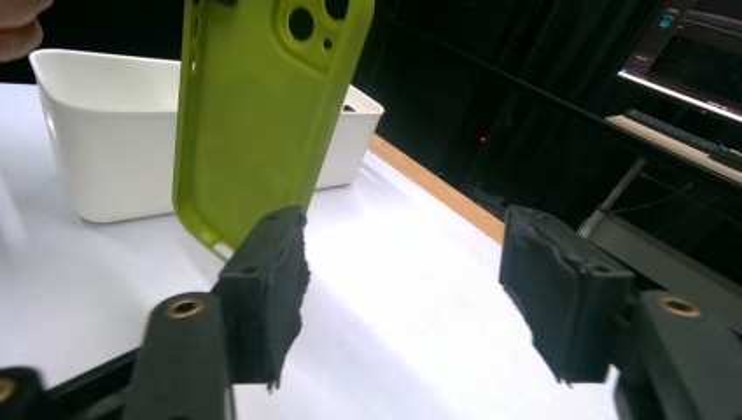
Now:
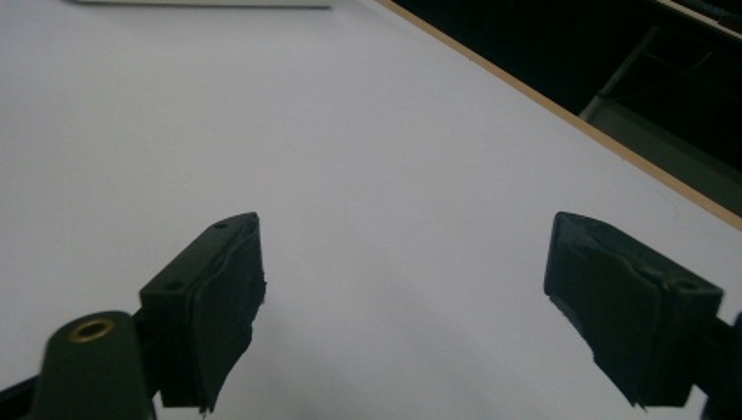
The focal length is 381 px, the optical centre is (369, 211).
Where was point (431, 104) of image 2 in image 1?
[453, 311]
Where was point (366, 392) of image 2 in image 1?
out of view
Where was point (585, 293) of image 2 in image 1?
on the gripper
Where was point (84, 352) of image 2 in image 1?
on the gripper
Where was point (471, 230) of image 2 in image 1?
out of view
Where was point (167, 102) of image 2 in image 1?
hidden
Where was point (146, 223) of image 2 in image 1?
out of view
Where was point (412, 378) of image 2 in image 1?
out of view
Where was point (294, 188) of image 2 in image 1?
out of view
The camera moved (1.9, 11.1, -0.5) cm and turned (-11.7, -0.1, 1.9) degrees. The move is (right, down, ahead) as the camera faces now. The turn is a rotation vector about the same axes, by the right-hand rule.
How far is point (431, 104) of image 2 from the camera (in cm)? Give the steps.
Match in image 1: (453, 311)
Lens distortion: small
Corrected for the turn = (453, 311) rotated by (11.7, 0.1, -1.9) degrees = (453, 228)
Shift in y = 228 - 104 = 124 px
Pixels from centre = 228 - 211 = 17 px
Depth = (focal length * move down - pixels from centre * move ahead) / shift = (381 * 11.1 - 17 * (-0.5)) / 124 = (4229.1 - (-8.5)) / 124 = 4237.6 / 124 = 34.2 cm
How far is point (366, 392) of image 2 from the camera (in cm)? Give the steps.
Match in image 1: out of view, so can't triangulate
Estimated depth ≈ 14.6 cm
